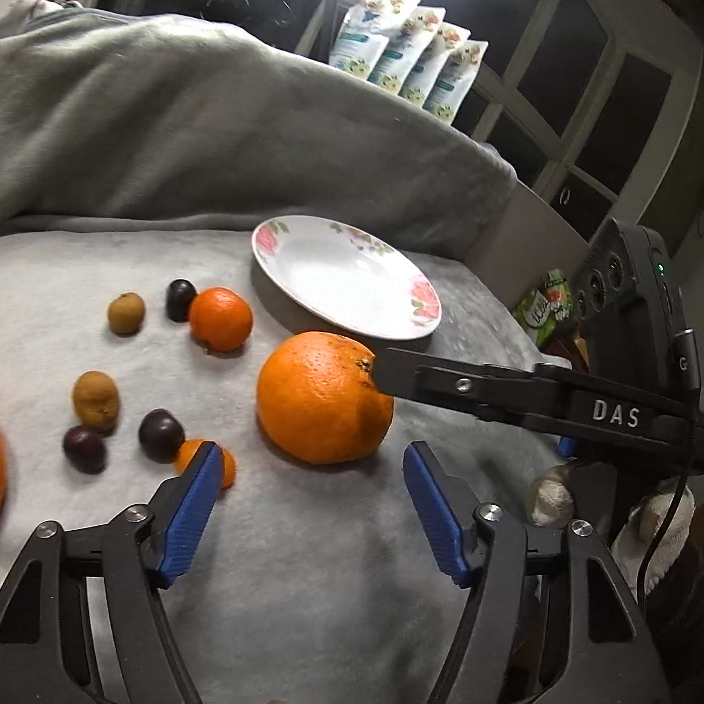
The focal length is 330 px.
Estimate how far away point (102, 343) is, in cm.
17.6
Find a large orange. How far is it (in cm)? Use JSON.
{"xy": [321, 409], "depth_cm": 14.6}
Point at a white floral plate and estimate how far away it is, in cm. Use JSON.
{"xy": [340, 272], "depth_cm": 31.3}
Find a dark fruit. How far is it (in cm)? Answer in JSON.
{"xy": [159, 434], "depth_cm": 14.0}
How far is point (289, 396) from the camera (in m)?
0.15
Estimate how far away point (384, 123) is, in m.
0.29
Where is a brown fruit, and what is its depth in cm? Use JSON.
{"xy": [96, 394], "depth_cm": 13.4}
